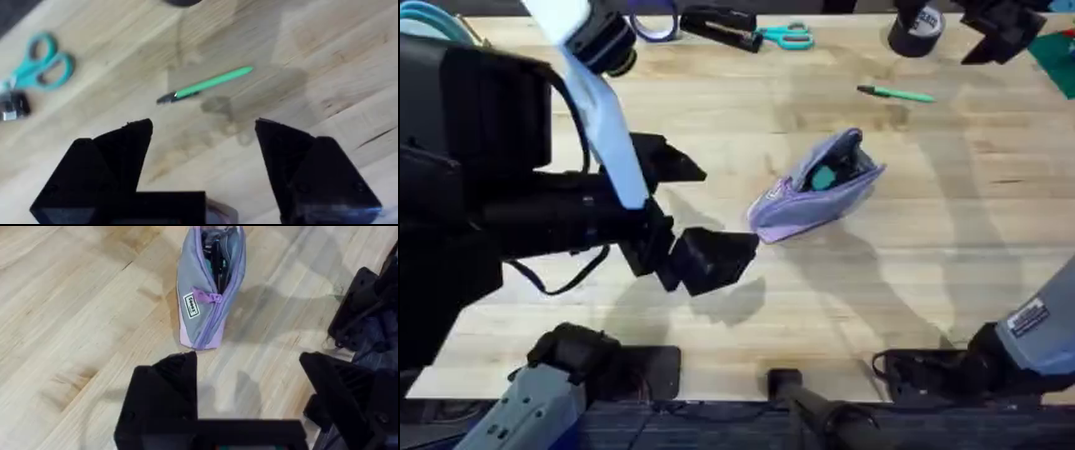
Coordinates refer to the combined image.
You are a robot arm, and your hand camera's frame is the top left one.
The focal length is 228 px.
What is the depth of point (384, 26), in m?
0.287
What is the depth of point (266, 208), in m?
0.364
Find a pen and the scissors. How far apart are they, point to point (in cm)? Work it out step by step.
Pen: pixel (208, 84), depth ~ 32.3 cm
Scissors: pixel (37, 62), depth ~ 34.3 cm
Offset across the image ~ 25.9 cm
Depth offset = 34.3 - 32.3 = 2.0 cm
Total distance = sqrt(offset across the image**2 + depth offset**2) = sqrt(25.9**2 + 2.0**2) = 26.0 cm
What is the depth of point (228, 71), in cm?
32.2
